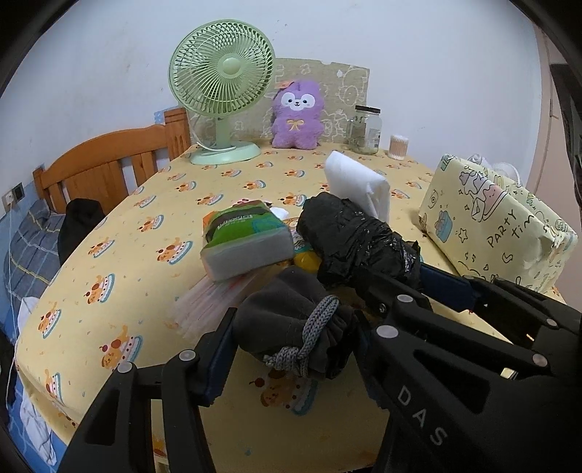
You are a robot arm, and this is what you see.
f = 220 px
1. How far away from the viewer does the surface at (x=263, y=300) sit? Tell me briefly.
Roughly 0.106 m from the viewpoint.
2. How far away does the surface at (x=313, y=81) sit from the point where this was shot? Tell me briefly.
Maybe 0.510 m.
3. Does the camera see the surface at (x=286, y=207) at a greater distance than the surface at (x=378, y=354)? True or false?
True
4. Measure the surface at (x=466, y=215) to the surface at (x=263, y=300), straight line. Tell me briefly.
It's about 0.198 m.
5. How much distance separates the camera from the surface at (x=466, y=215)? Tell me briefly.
Depth: 0.165 m.
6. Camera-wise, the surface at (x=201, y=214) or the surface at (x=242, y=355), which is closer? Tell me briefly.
The surface at (x=242, y=355) is nearer.
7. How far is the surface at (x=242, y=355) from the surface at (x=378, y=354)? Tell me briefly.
I get 0.091 m.
